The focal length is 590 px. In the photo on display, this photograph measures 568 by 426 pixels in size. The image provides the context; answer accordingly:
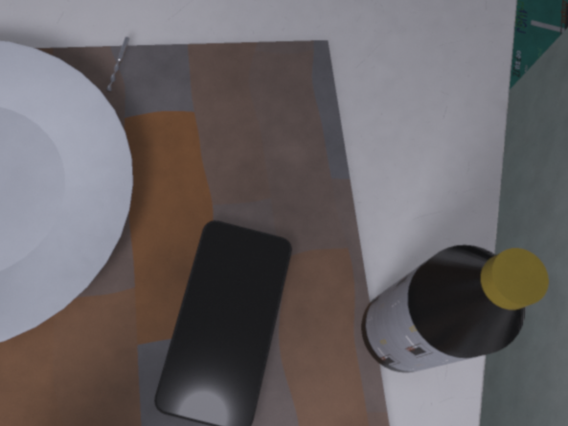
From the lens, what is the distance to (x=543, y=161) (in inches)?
45.01

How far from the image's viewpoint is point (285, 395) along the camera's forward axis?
1.492 ft

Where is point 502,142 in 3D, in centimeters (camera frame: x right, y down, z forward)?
(20.1, -6.5, 55.9)

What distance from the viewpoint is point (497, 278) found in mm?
307

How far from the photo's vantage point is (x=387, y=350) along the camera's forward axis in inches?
17.16

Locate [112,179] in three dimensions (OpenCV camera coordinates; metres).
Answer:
(-0.140, -0.027, 0.479)

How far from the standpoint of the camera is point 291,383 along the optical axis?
45.8cm

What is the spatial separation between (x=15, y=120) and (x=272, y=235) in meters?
0.239

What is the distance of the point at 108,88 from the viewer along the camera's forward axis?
20.38 inches

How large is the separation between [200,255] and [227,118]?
131mm

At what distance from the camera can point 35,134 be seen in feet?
1.619

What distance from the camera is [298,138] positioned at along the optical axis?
0.530 meters

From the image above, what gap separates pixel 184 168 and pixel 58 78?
0.132 metres

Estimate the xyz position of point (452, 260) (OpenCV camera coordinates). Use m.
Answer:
(0.098, 0.028, 0.352)

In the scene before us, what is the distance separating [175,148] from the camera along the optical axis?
1.676 feet
